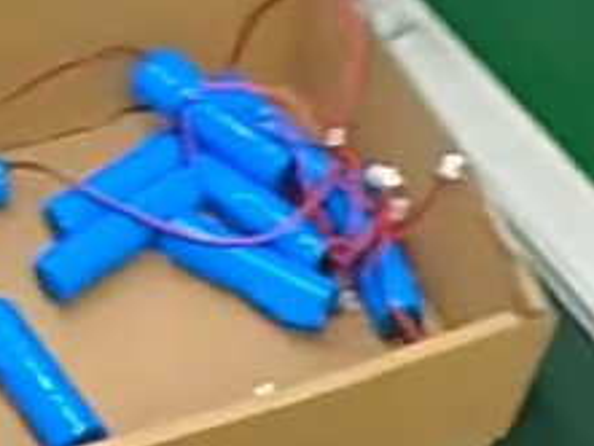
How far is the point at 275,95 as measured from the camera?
22.70 inches

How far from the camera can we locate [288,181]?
552 mm

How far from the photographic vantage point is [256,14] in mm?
567

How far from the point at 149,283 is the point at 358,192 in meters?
0.08

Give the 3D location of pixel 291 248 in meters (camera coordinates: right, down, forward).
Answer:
(-0.002, 0.009, 0.531)

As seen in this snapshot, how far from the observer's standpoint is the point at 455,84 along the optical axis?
62.9 centimetres

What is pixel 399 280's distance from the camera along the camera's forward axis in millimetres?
513

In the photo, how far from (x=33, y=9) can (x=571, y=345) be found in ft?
0.74

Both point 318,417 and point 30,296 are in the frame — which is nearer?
point 318,417

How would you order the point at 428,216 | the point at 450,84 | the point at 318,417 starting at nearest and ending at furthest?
1. the point at 318,417
2. the point at 428,216
3. the point at 450,84

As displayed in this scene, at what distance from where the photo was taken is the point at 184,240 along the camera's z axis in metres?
0.53

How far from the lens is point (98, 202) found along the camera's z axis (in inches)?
21.37

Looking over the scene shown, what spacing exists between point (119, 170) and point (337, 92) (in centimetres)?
8.5

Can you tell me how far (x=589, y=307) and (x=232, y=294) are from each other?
0.12m

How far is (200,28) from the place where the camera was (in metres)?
0.57

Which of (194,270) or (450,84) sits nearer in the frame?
(194,270)

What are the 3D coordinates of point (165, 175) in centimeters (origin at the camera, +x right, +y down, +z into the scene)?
(-4.8, -1.7, 55.6)

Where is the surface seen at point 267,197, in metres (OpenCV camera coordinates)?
(-0.011, -0.009, 0.551)

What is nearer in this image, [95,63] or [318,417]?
[318,417]

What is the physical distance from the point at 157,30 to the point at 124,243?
0.277ft

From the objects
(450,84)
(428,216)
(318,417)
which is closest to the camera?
(318,417)

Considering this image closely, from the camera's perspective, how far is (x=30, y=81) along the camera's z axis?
0.56 m

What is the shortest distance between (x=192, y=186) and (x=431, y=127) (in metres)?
0.09
